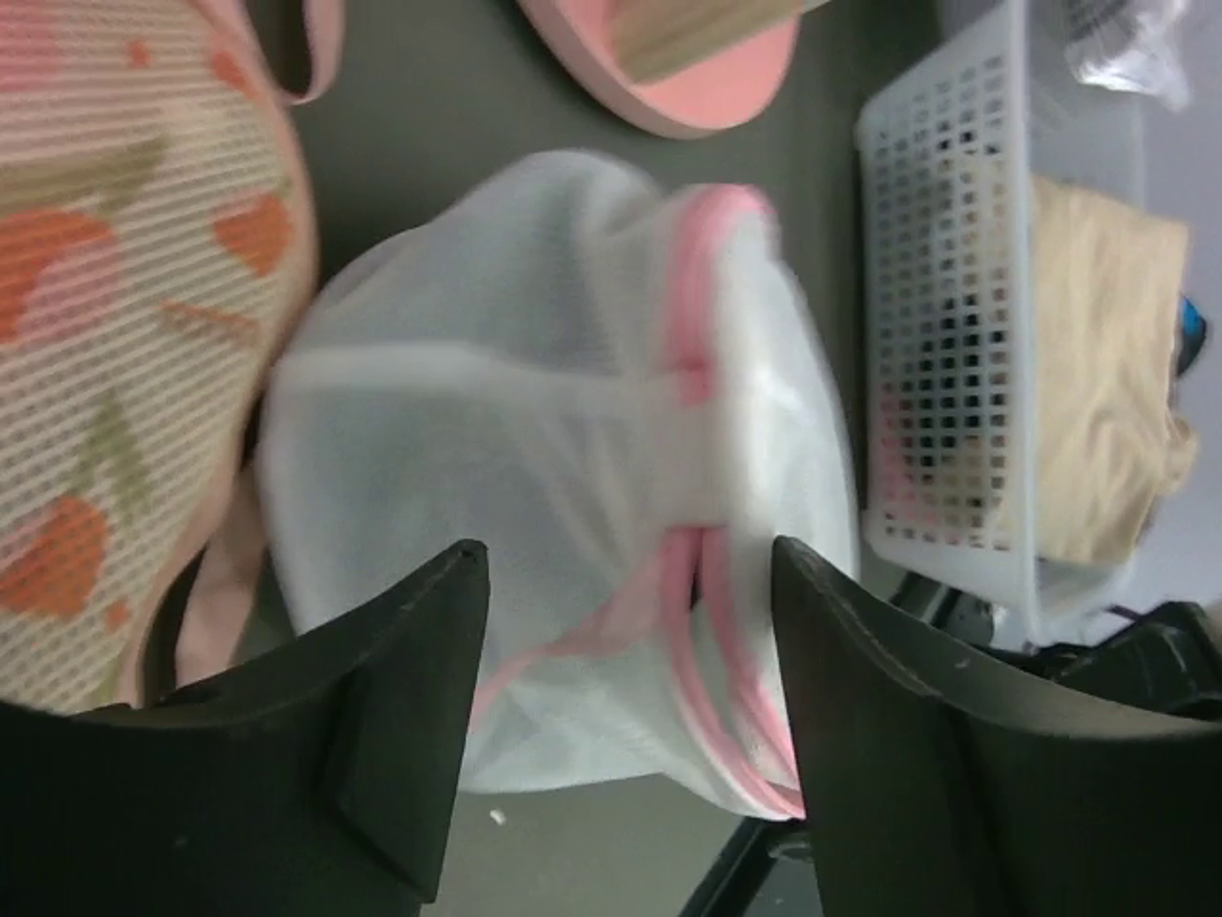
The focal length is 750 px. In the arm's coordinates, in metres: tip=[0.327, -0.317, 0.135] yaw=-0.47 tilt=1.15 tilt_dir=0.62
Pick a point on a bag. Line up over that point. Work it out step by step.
Bag: at (556, 480)
Spot straight below the gripper: (556, 552)
Gap right in the picture ≈ 0.002 m
Gap up in the picture ≈ 0.016 m
Picture right, in the arm's axes = (cos(yaw), sin(yaw)) = (cos(-0.47), sin(-0.47)) = (0.892, -0.453)
Picture up, in the arm's axes = (-sin(yaw), cos(yaw)) = (0.453, 0.892)
Move = gap right * picture right + gap up * picture up = 0.002 * (0.892, -0.453) + 0.016 * (0.453, 0.892) = (0.009, 0.013) m
Target = tip + move = (0.327, -0.317) + (0.009, 0.013) = (0.336, -0.304) m
Distance to move = sqrt(0.009^2 + 0.013^2) = 0.016 m
Already lined up (within 0.02 m)? 0.016 < 0.02, so yes
